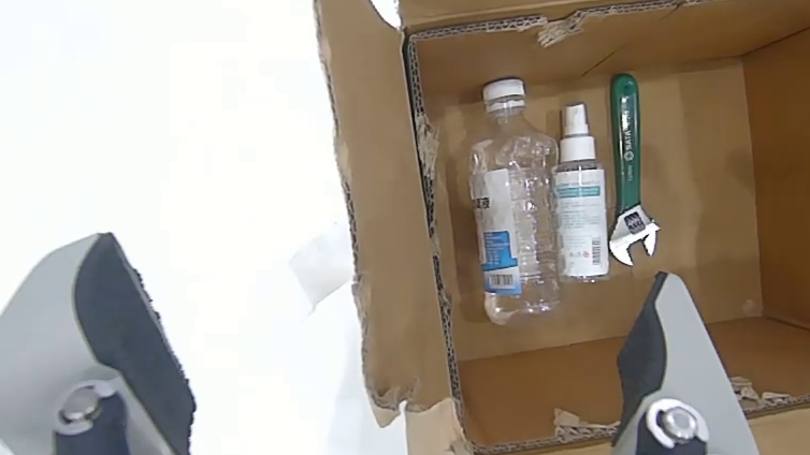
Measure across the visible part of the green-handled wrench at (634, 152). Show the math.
True size ~ 13.4 cm
Edge pixels: (634, 242), (635, 80)
Size in pixels = sqrt((635 - 634)**2 + (242 - 80)**2) = 162 px
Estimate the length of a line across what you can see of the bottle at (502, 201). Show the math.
True size ~ 6.1 cm
Edge pixels: (473, 202), (552, 201)
Size in pixels = sqrt((552 - 473)**2 + (202 - 201)**2) = 79 px
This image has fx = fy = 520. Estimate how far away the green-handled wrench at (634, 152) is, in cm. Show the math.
Depth = focal length * true size / size in pixels = 520 * 13.4 / 162 = 43.0 cm
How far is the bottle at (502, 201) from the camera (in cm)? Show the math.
Depth = focal length * true size / size in pixels = 520 * 6.1 / 79 = 40.2 cm
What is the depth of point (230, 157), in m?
0.42
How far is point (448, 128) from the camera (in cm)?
42.6
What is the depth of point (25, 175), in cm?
42.0
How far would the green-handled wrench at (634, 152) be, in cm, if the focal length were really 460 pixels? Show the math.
Depth = focal length * true size / size in pixels = 460 * 13.4 / 162 = 38.0 cm
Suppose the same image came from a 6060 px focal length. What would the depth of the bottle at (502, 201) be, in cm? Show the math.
Depth = focal length * true size / size in pixels = 6060 * 6.1 / 79 = 467.9 cm
